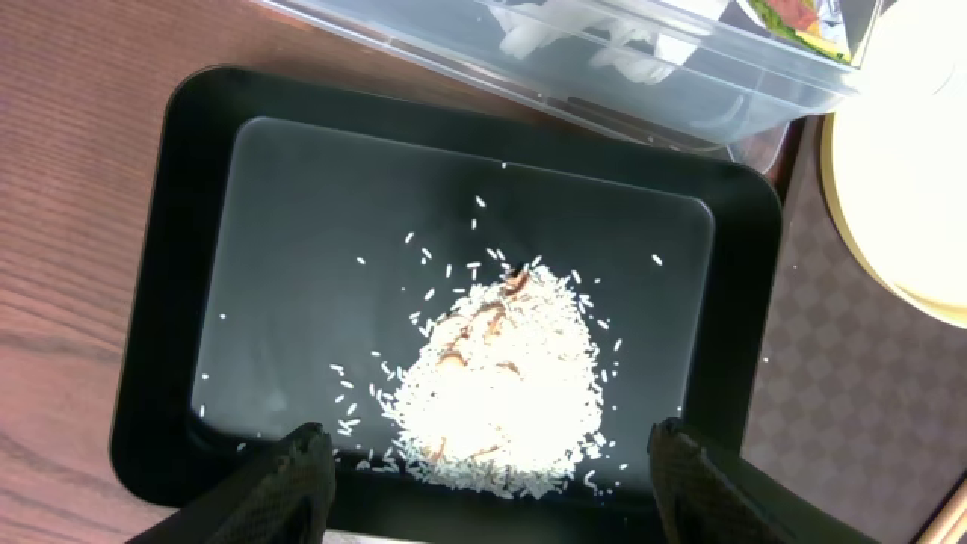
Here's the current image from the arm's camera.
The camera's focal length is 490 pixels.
Prompt: How far must the end effector move forward until its tips are level with the black tray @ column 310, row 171? Use centimeters.
Response: 16.9 cm

Prompt: Check whether the black tray lies right of the TCP. Yes or no?
Response: no

Prompt: Which way, up or down in the wrist camera picture, should the jaws move so they point straight at the black tray?
Response: up

